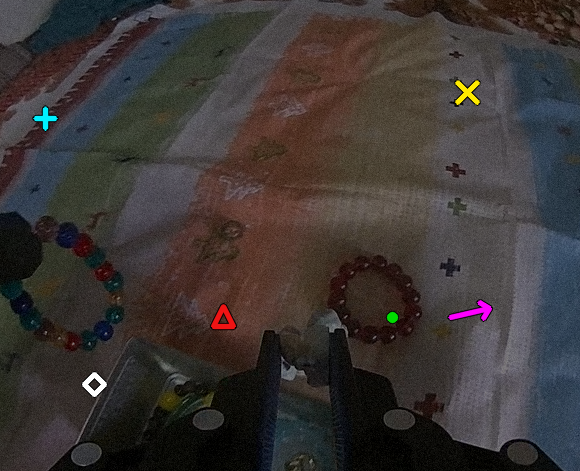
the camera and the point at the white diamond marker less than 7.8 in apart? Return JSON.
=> {"value": false}
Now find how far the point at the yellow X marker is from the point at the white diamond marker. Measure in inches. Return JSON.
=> {"value_in": 19.2}
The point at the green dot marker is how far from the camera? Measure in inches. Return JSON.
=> {"value_in": 10.9}
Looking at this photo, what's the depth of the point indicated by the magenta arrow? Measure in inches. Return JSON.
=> {"value_in": 10.5}
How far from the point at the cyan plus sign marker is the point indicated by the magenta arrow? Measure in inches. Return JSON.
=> {"value_in": 24.8}
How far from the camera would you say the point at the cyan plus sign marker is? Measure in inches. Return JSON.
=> {"value_in": 20.2}
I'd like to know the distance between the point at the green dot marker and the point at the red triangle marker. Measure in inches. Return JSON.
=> {"value_in": 4.9}
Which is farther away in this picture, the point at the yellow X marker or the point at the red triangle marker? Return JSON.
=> {"value": "point at the yellow X marker"}
